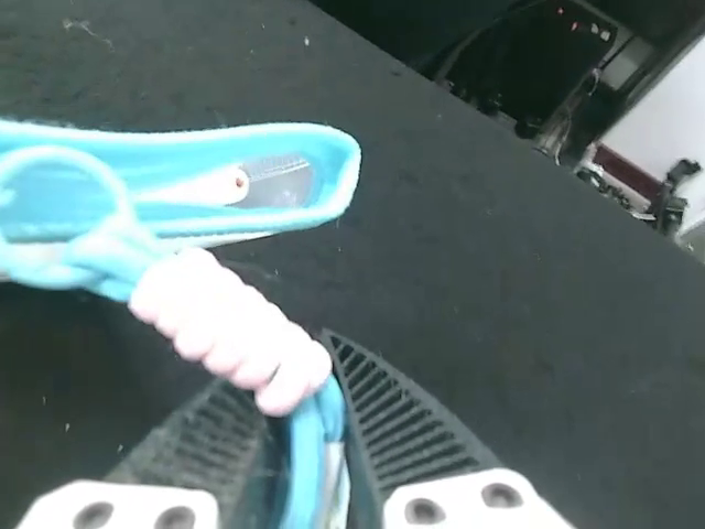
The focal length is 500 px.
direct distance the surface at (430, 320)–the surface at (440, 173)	12.9cm
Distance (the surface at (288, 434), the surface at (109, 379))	19.1cm
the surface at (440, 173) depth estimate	39.2cm
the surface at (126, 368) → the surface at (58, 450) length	4.6cm
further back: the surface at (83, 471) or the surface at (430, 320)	the surface at (430, 320)
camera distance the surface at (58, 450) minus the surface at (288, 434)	13.4cm
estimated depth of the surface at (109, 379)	25.6cm
